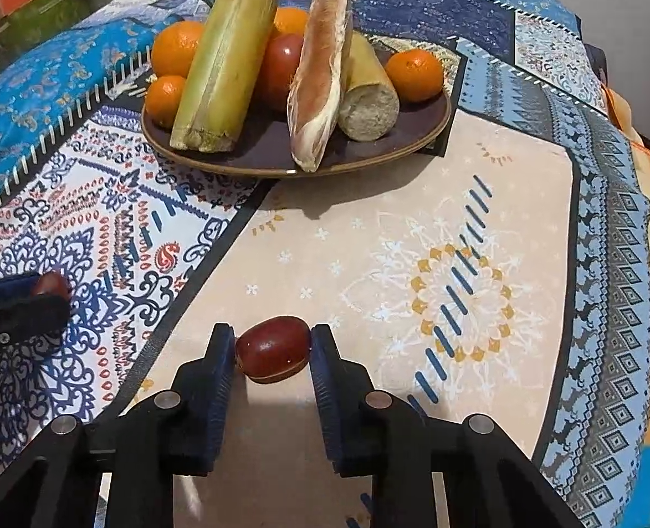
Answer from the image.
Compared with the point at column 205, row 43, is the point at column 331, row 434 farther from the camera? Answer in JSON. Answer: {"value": false}
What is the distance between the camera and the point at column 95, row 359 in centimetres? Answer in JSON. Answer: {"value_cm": 11.9}
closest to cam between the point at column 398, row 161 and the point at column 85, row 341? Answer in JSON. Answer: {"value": "point at column 85, row 341"}
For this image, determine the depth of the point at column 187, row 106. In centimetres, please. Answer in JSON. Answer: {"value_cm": 13.7}
